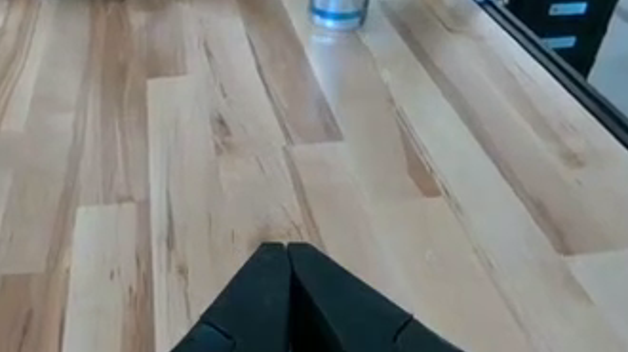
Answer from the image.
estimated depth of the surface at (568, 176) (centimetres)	41
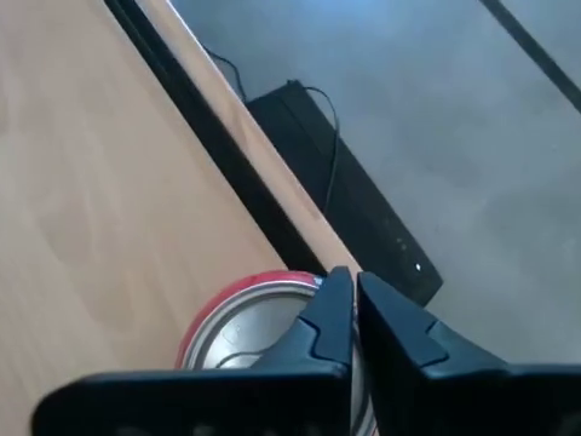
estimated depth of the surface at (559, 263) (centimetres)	119
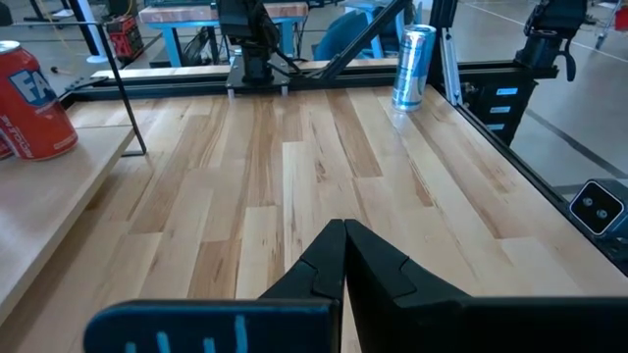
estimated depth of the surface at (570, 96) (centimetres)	290
